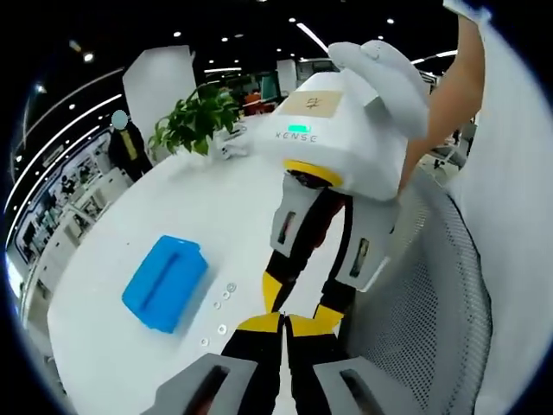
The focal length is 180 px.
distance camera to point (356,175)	6.3 cm
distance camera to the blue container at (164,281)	29.4 cm
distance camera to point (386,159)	6.1 cm
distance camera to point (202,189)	53.7 cm
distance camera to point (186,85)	219.9 cm
